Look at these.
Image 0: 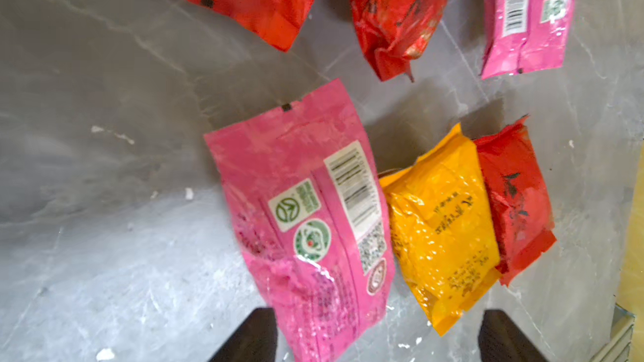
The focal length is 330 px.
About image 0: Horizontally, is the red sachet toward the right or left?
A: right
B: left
A: right
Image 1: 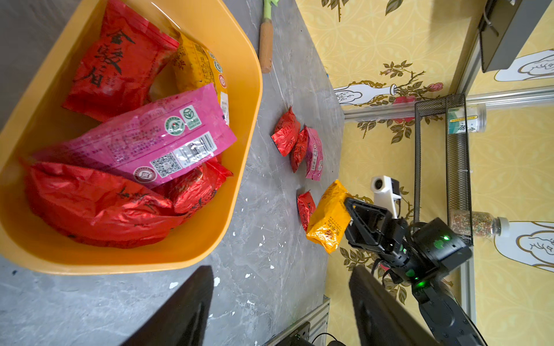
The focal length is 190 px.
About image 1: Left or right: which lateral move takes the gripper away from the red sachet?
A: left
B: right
B: right
